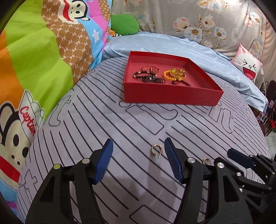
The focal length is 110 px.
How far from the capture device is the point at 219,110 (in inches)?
8.82

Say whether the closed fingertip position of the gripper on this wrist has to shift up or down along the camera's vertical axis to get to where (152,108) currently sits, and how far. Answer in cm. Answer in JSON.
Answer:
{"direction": "up", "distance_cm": 4.2}

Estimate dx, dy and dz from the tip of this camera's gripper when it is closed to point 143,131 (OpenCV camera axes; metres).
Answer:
(0.009, -0.002, 0.045)

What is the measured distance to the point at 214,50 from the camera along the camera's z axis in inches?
33.67

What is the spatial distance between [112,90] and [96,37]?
0.299 metres

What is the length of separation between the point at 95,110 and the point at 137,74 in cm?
17.7

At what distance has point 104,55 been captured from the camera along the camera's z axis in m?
0.431

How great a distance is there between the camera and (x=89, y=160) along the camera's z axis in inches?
2.86

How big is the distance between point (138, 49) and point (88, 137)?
42.0cm

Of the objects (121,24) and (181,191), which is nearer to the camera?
(181,191)

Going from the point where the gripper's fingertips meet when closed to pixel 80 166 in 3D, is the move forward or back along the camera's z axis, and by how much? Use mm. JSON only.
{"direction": "back", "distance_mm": 65}

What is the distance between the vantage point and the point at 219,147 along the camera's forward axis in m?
0.154

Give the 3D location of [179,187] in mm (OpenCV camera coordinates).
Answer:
(59, 107, 112)

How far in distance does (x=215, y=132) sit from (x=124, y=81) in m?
0.212

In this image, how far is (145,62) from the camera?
37.7cm

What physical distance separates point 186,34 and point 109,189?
1347 mm

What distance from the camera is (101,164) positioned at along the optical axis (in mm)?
79

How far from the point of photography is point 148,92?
0.661 ft

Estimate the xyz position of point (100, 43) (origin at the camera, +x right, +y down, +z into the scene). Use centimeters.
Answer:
(-17.3, -31.6, 39.3)

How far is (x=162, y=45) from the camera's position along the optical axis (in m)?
0.519

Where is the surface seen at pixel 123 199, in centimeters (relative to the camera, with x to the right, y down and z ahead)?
(-1.8, 11.2, 10.0)

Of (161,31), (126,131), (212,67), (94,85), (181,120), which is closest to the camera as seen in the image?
(126,131)

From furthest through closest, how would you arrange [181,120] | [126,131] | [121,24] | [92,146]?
[121,24] → [181,120] → [126,131] → [92,146]

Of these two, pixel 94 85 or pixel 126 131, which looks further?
pixel 94 85

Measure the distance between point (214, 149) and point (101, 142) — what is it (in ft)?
0.663

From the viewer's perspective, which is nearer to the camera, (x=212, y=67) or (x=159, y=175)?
(x=159, y=175)

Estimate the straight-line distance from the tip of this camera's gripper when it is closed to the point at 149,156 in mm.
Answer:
39
